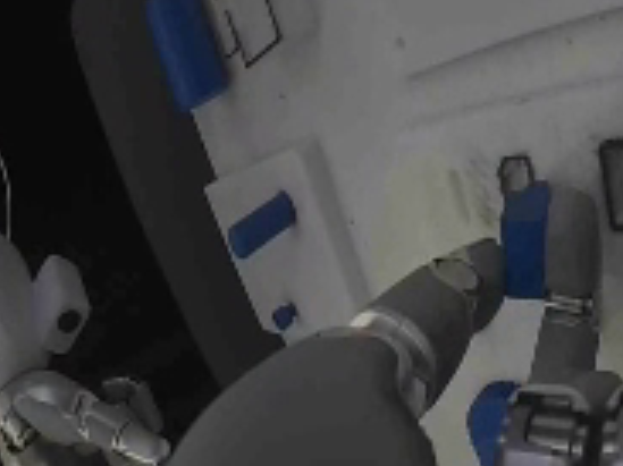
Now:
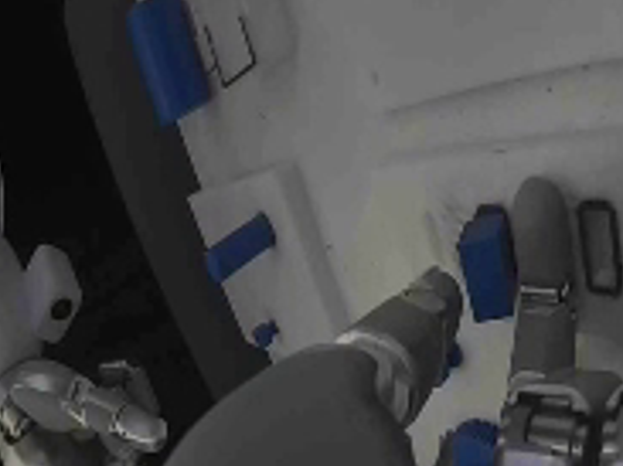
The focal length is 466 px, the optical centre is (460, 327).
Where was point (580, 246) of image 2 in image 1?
[602, 187]
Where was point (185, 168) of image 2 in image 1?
[200, 159]
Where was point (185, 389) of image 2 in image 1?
[193, 395]
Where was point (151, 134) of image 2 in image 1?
[164, 128]
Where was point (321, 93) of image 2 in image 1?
[343, 67]
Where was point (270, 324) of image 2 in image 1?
[289, 306]
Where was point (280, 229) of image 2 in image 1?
[301, 206]
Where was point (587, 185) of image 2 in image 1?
[608, 126]
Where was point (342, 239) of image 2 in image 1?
[363, 212]
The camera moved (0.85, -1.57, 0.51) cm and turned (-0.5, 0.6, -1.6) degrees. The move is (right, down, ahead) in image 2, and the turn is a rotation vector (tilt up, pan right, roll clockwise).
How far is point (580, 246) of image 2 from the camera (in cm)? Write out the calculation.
Same point in image 1: (602, 187)
Lens distortion: too large to triangulate
Depth by eye ≈ 13.3 cm
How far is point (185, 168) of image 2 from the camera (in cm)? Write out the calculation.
Same point in image 1: (200, 159)
Lens distortion: too large to triangulate
Depth by eye ≈ 35.8 cm
